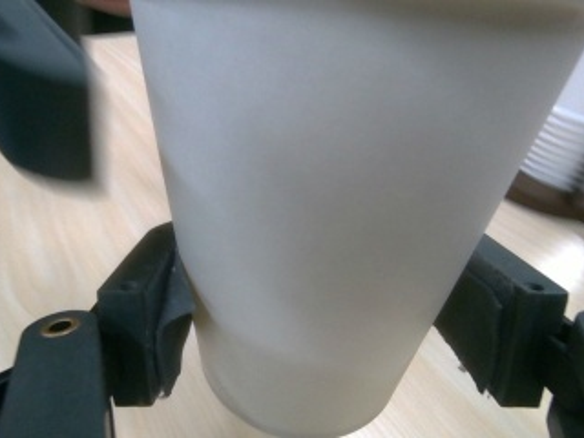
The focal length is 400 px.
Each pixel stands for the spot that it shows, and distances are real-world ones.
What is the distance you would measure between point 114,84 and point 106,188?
0.590 feet

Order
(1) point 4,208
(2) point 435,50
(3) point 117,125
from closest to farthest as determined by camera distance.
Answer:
1. (2) point 435,50
2. (1) point 4,208
3. (3) point 117,125

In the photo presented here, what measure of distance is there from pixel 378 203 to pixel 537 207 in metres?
0.272

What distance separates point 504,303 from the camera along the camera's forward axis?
2.69 inches

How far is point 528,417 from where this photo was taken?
161 mm

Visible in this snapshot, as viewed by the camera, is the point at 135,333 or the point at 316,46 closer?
the point at 316,46

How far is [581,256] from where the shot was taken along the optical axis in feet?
0.797

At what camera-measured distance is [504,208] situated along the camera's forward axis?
275 mm

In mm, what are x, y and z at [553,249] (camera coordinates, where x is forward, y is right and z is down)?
(246, 158, 18)

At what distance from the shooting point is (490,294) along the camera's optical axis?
0.070m

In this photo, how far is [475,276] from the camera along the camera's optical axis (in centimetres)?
7.4

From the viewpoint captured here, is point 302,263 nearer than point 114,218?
Yes

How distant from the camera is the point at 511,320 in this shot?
67mm

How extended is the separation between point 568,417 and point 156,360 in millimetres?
63

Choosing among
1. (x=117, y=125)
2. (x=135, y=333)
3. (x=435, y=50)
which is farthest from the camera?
(x=117, y=125)

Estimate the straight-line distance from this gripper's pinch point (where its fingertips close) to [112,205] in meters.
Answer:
0.167

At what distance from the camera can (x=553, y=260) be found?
23.8 centimetres

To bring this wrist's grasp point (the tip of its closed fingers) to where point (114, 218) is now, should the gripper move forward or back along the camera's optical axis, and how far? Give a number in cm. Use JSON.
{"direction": "forward", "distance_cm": 11.4}

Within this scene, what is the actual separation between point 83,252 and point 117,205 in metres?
0.042

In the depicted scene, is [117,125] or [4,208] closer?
[4,208]

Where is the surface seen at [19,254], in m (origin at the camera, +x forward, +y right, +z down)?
(0.197, -0.141, 0.018)

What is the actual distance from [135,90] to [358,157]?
382mm

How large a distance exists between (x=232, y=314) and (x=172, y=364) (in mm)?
17

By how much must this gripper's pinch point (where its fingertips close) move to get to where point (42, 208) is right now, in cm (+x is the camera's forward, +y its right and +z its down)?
(11.4, -15.1, -1.3)

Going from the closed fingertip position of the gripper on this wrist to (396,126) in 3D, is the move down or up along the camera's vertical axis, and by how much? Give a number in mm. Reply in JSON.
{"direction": "up", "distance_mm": 16}

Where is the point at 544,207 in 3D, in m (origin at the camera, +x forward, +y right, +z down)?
(0.270, 0.167, -0.008)

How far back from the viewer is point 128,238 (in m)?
0.215
